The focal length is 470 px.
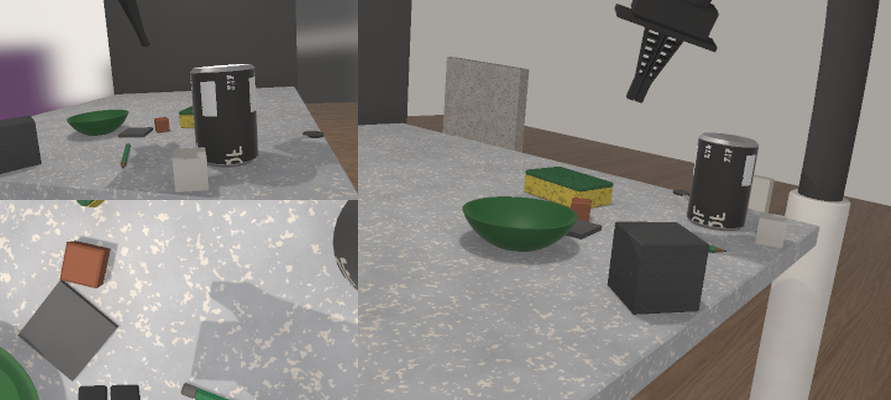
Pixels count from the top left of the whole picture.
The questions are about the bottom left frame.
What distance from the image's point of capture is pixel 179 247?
0.284 meters

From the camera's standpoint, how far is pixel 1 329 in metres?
0.296

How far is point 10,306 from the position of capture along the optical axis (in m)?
0.294

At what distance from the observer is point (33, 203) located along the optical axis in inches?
11.11

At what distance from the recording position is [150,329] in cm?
29.3

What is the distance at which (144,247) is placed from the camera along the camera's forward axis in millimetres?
284
